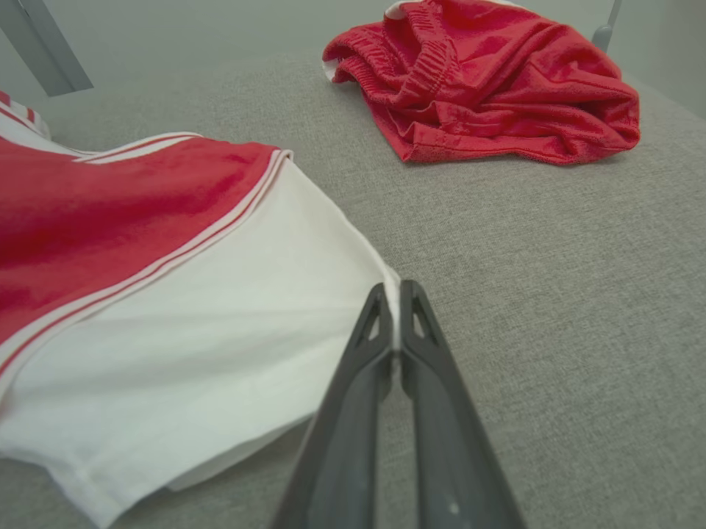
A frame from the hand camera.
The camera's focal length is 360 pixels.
The spot at (x=331, y=117) is how far from the camera? Roughly is fine. Answer in a sentence. -> The camera sees the spot at (x=331, y=117) at a depth of 242 millimetres.
Is the spot at (x=122, y=441) set back farther from the camera than the spot at (x=183, y=168)? -> No
Say whether the spot at (x=575, y=267) sits closer to the lens than the spot at (x=1, y=438) does. -> No
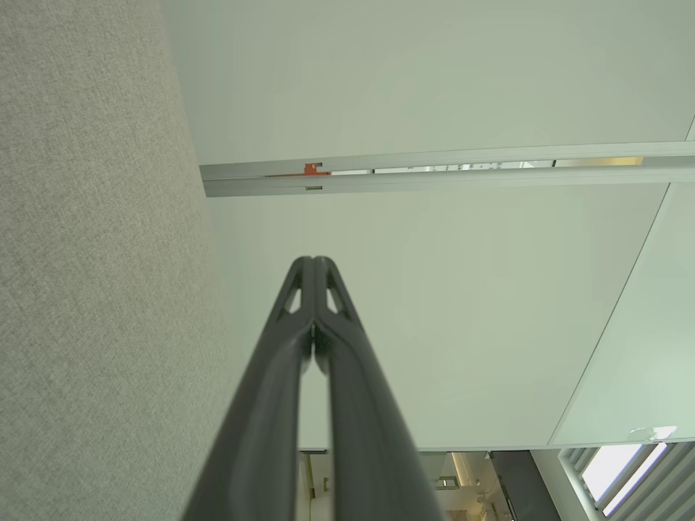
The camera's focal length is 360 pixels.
The spot at (x=46, y=174) is how far from the camera? Roughly is fine. Answer in a sentence. -> The camera sees the spot at (x=46, y=174) at a depth of 161 millimetres.
Is the spot at (x=420, y=339) set back farther from the camera than the spot at (x=131, y=360)? -> Yes
Say whether the spot at (x=478, y=441) sits closer to the lens than the spot at (x=464, y=102) does. -> No
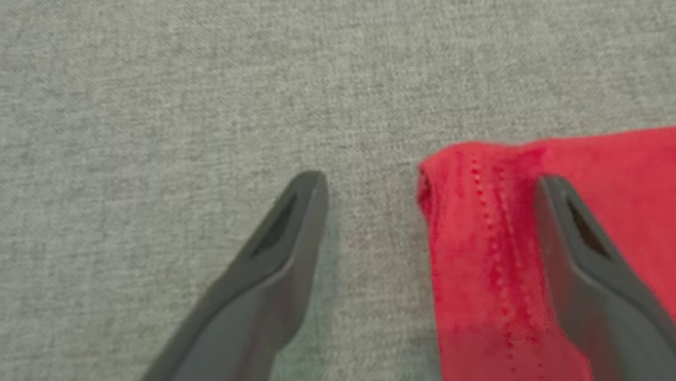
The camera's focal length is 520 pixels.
The spot at (x=115, y=330) is how far from the camera? Roughly is fine. Answer in a sentence. -> The camera sees the spot at (x=115, y=330) at a depth of 111 millimetres.
Is the spot at (x=672, y=243) set back farther from the camera than the spot at (x=249, y=176)? -> No
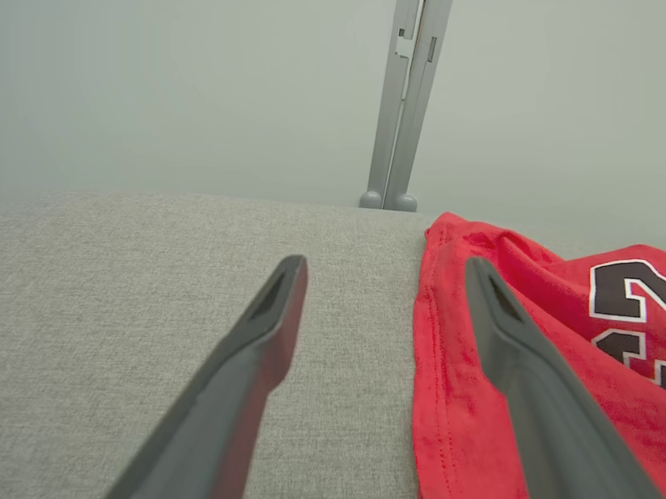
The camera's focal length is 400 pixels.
The spot at (x=69, y=479) is how far from the camera? Roughly is fine. Answer in a sentence. -> The camera sees the spot at (x=69, y=479) at a depth of 170 millimetres.
Is the spot at (x=624, y=171) set back farther from the camera than the spot at (x=76, y=305)? -> Yes
